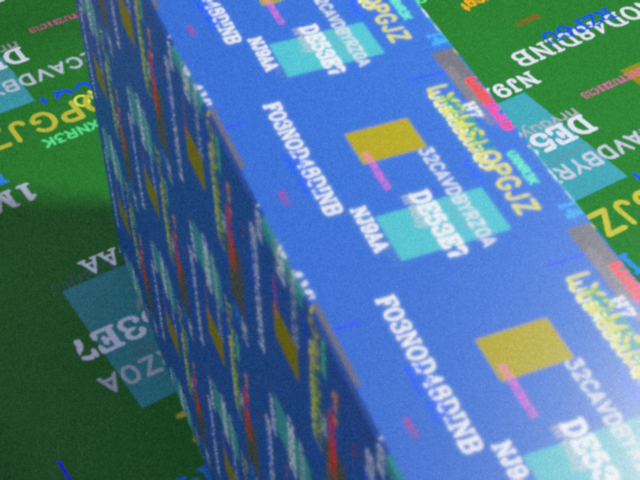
Tell me: the spot at column 511, row 414 or the spot at column 218, row 157, which is nearer the camera?
A: the spot at column 511, row 414 B: the spot at column 218, row 157
A
How far off is the spot at column 392, row 390 from whoever took this picture?
A: 23.8 cm B: 101.3 cm C: 38.5 cm D: 62.5 cm
A
The spot at column 217, row 473 — depth?
A: 84.3 cm B: 159.4 cm C: 23.6 cm D: 44.6 cm
D
